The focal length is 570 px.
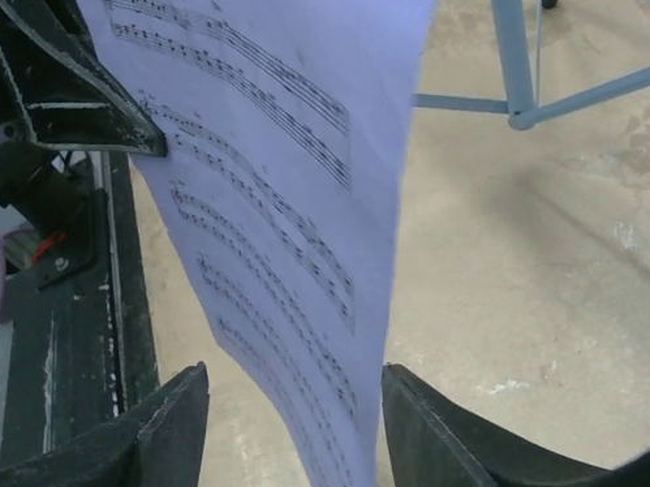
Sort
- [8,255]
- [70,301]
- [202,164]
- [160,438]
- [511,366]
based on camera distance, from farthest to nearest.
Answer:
[8,255], [70,301], [511,366], [202,164], [160,438]

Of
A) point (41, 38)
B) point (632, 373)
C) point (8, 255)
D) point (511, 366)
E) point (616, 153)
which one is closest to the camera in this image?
point (41, 38)

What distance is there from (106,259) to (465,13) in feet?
1.542

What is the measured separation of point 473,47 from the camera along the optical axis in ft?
1.907

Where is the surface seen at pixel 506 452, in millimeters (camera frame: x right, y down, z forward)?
(26, 30, 82)

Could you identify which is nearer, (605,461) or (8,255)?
(605,461)

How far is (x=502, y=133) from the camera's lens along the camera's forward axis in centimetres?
49.1

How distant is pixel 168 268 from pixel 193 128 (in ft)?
1.116

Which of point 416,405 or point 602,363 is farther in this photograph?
point 602,363

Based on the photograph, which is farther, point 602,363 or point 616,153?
point 616,153

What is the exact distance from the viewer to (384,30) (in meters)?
0.106

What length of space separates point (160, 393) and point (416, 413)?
0.051m

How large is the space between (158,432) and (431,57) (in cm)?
56.7

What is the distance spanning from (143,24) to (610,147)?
368 millimetres

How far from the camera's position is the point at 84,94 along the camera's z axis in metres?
0.273

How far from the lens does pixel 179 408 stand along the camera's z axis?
0.345ft

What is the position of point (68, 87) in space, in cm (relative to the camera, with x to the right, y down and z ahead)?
(-12.9, -7.8, 27.6)

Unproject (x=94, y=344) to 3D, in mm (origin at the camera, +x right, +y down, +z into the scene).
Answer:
(-211, 92, 506)

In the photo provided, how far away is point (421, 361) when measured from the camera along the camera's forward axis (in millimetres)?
386

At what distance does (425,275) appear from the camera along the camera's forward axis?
0.428 metres

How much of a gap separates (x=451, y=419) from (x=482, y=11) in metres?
0.607

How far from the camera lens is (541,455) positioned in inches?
3.26

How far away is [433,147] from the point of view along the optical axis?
0.511 metres
